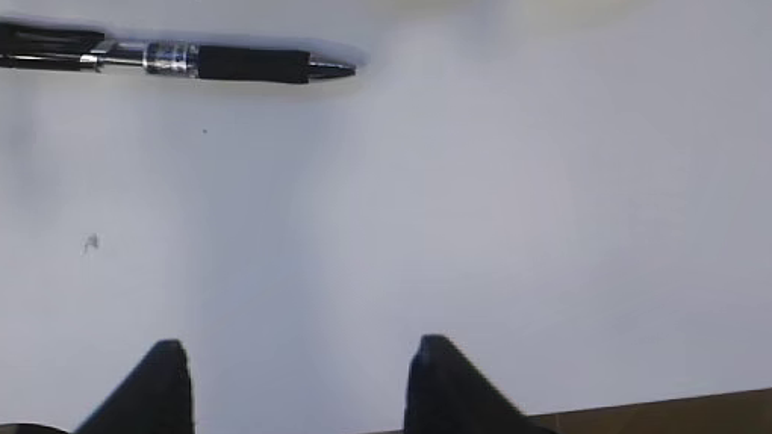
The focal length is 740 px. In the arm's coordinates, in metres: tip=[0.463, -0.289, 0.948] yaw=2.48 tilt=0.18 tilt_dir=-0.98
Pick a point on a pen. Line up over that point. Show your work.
Pen: pixel (6, 44)
Spot straight below the gripper: (358, 121)
Error right in the image ≈ -0.122 m
Error up in the image ≈ 0.024 m
Image right, in the arm's axes = (cos(yaw), sin(yaw)) = (cos(2.48), sin(2.48)) = (-0.789, 0.614)
Image up, in the arm's axes = (-sin(yaw), cos(yaw)) = (-0.614, -0.789)
Move = error right * image right + error up * image up = -0.122 * (-0.789, 0.614) + 0.024 * (-0.614, -0.789) = (0.082, -0.094) m
Goal = tip + move = (0.463, -0.289) + (0.082, -0.094) = (0.545, -0.383) m
Length of the move = sqrt(0.082^2 + (-0.094)^2) = 0.125 m
Lined up before moving (within 0.02 m)? 0.125 >= 0.02, so no
